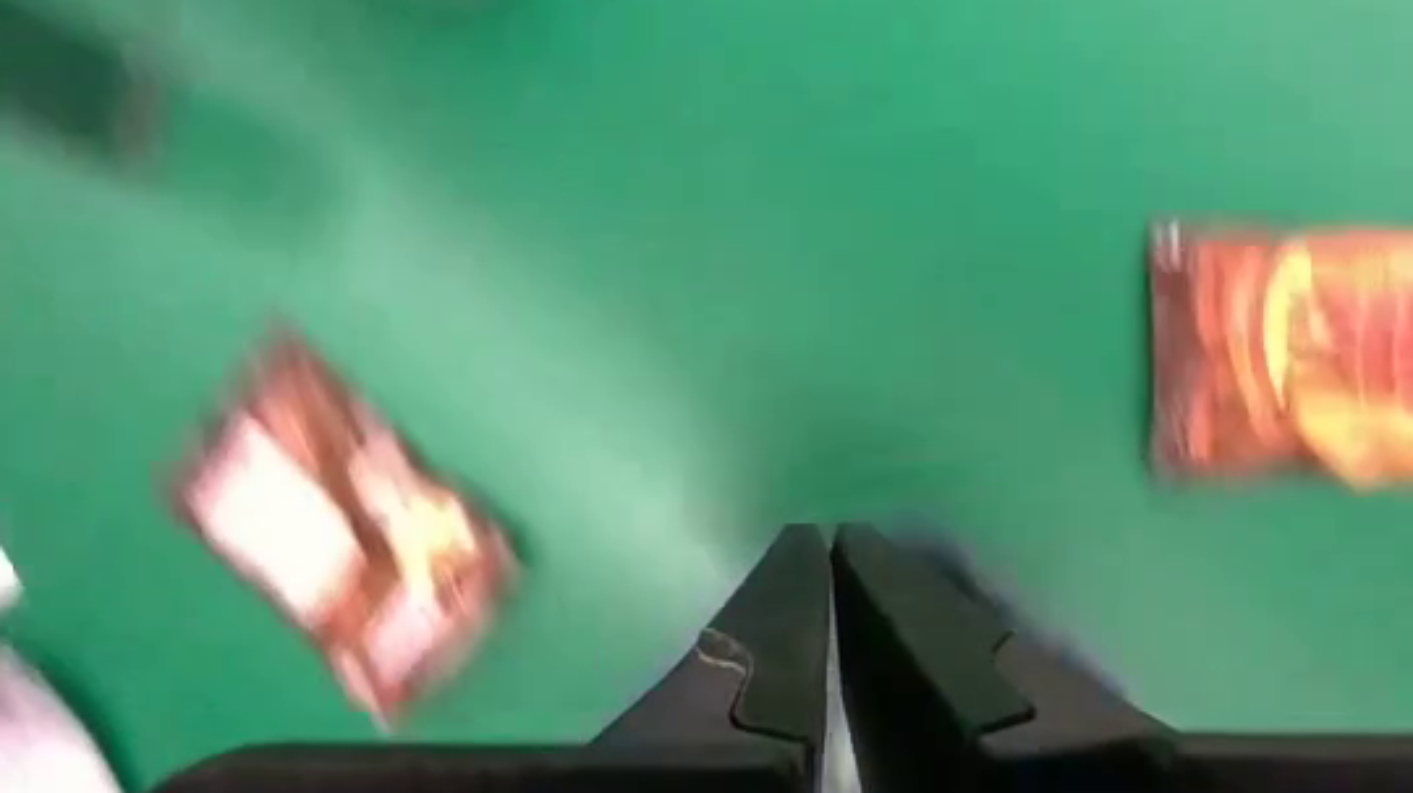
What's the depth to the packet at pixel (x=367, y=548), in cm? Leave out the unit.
27.9
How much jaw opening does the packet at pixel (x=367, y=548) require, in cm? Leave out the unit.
7.0
